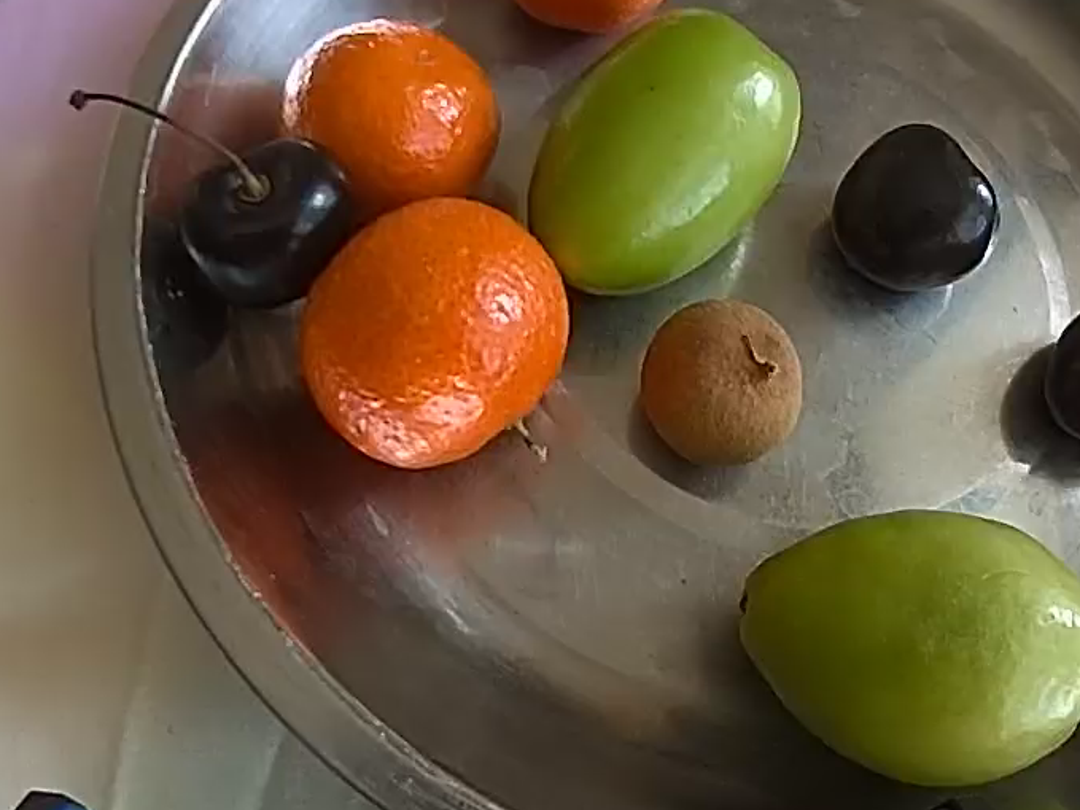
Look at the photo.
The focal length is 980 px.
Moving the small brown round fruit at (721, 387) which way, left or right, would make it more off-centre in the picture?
right
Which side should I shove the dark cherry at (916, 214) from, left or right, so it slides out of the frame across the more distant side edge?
right
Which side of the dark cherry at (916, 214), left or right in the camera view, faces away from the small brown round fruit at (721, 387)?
right
